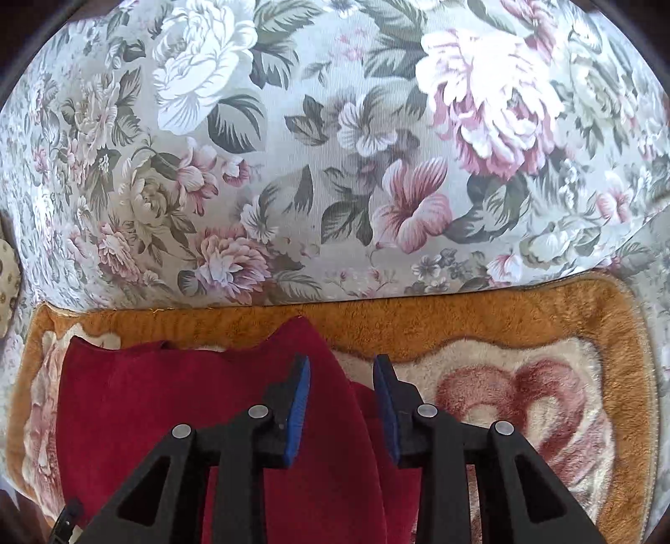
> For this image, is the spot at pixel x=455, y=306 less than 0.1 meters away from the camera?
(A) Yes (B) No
(B) No
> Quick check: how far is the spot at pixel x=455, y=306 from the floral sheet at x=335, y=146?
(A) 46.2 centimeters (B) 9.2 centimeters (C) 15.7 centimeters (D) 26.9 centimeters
(C) 15.7 centimeters
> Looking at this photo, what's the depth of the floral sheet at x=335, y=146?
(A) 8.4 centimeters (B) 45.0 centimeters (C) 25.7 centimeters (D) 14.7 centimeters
(D) 14.7 centimeters
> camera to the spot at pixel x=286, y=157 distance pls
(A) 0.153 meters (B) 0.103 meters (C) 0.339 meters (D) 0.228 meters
(A) 0.153 meters
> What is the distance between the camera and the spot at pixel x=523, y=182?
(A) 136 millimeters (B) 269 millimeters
(A) 136 millimeters
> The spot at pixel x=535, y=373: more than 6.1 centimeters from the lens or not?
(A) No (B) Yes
(B) Yes
